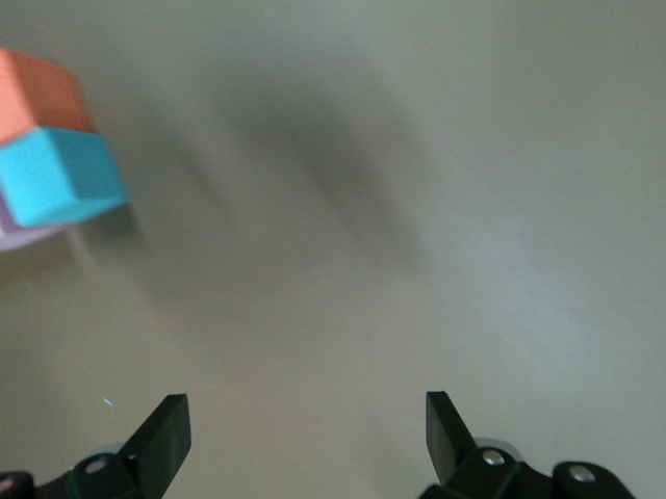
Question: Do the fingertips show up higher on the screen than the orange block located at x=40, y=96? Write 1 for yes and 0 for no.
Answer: 0.

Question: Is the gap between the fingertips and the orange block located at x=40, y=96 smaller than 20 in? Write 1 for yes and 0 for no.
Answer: 1

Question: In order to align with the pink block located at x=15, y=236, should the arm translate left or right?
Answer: For alignment with the pink block located at x=15, y=236, the direction of travel is left.

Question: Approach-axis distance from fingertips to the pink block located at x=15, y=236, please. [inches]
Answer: The approach-axis offset between the TCP and the pink block located at x=15, y=236 is 8.1 in.

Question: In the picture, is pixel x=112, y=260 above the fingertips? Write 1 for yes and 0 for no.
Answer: 1.

